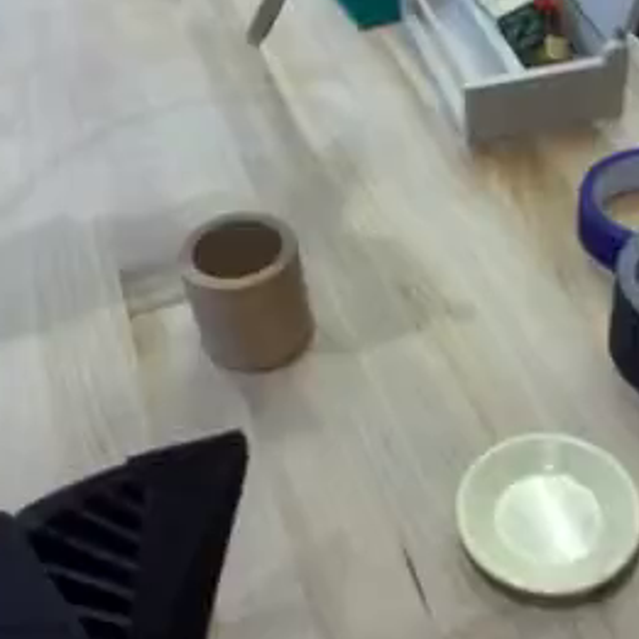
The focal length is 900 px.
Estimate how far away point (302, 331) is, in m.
0.458
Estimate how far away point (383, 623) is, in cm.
35.6
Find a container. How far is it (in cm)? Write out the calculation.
Location: (243, 287)
Endpoints: (230, 217), (264, 370)
Apparent span = √((264 − 230)² + (370 − 217)²) = 157 px
Real span ≈ 7.9 cm
Depth = focal length × real span / apparent span = 900 × 7.9 / 157 = 45.3 cm
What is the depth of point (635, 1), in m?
0.549
